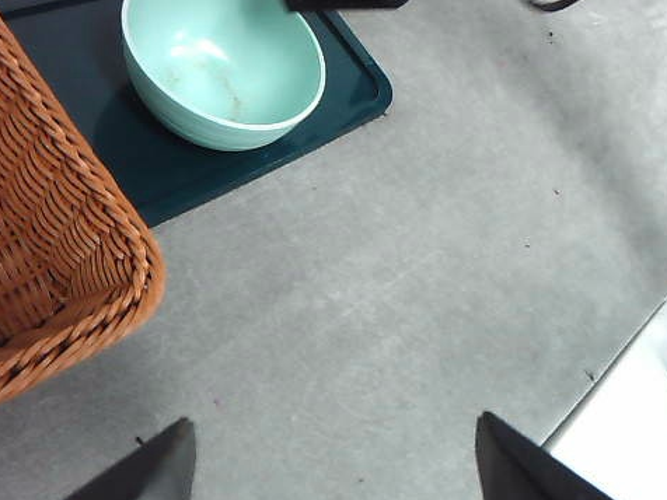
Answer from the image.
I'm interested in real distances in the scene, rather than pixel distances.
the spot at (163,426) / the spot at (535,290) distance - 29.2 cm
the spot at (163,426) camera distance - 32.1 cm
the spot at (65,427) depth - 30.2 cm
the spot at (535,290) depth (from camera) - 47.7 cm
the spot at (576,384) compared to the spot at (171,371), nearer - The spot at (171,371)
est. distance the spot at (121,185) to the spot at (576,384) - 33.5 cm
